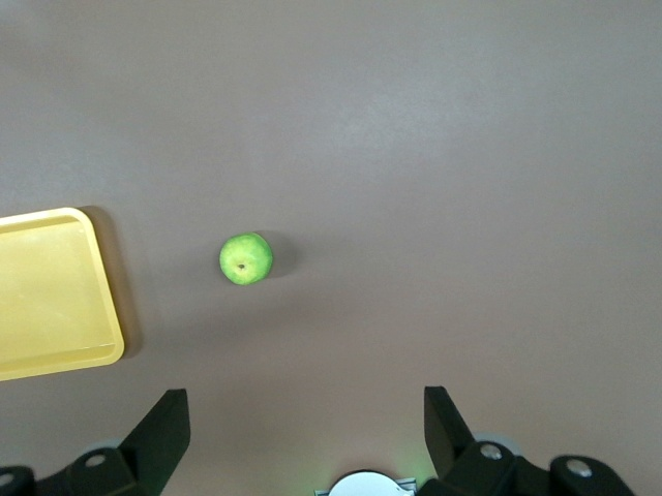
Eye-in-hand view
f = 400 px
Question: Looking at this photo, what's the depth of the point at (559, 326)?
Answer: It's roughly 0.669 metres from the lens.

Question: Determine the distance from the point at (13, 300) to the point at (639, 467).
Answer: Straight line: 1.136 metres.

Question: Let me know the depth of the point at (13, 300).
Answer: Estimated at 0.670 metres.

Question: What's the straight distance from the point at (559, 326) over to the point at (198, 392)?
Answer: Around 0.630 metres, point to point.

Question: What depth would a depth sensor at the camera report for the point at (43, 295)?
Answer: About 0.668 metres.

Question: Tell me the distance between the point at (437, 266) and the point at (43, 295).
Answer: About 0.658 metres.

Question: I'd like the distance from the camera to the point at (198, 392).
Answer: Roughly 0.700 metres.

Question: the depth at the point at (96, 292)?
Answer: Roughly 0.666 metres from the viewpoint.

